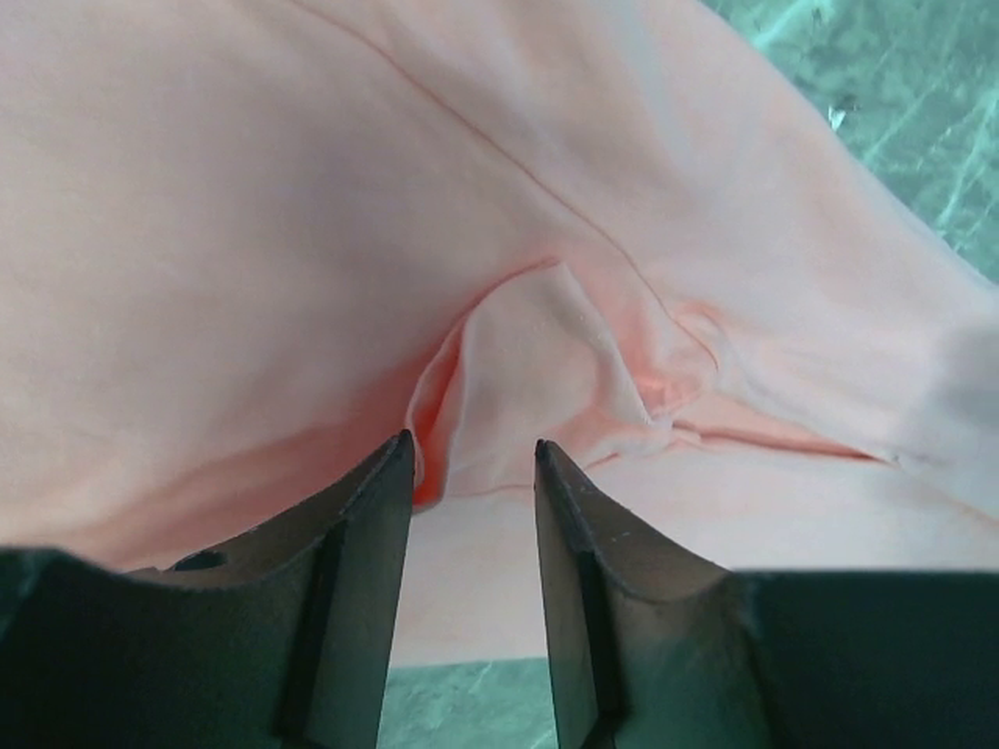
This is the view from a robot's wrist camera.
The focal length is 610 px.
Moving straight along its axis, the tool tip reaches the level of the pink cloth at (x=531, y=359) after 0.040 meters.
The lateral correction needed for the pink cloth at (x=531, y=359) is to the right.
